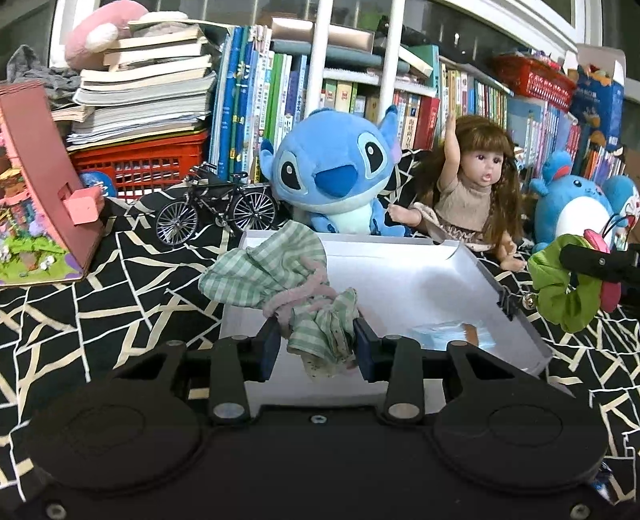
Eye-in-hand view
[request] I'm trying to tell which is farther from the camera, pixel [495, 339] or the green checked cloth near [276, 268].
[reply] pixel [495, 339]
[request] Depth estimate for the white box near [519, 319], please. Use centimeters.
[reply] 26.8
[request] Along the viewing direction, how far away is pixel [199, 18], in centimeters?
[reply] 49.2
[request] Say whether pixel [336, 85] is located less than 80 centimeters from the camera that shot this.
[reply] yep
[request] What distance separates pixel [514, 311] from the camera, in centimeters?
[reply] 27.8
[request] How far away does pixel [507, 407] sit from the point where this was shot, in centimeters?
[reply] 5.2
